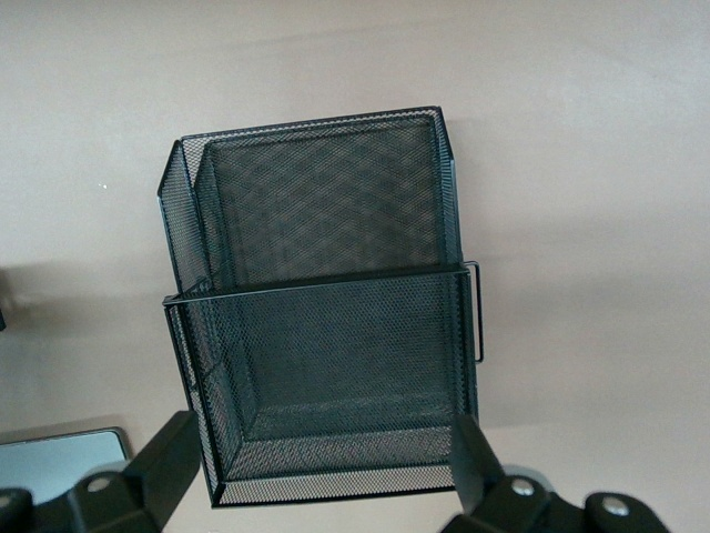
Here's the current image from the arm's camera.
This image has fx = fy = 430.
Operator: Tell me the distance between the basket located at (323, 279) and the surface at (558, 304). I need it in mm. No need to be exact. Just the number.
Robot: 292
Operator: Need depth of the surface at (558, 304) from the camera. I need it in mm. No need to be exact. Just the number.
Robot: 493
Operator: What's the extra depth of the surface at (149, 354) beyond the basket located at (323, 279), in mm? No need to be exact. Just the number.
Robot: 157
